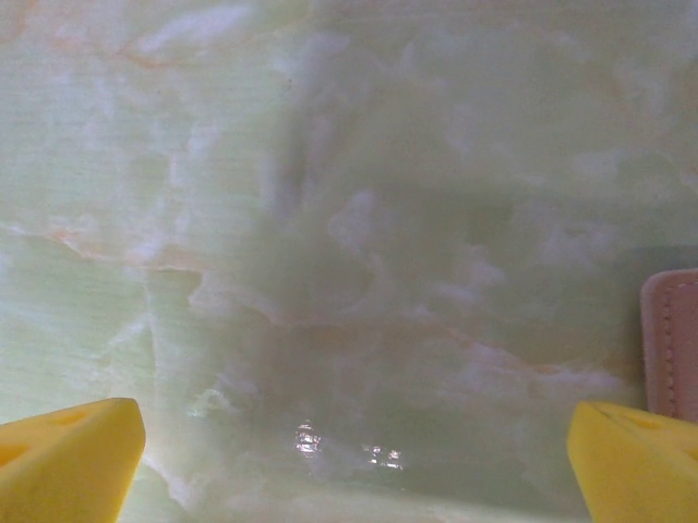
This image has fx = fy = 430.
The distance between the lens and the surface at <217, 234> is 4.3 inches.
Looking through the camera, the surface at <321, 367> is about 4.2 inches away.
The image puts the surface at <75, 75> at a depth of 4.4 inches.
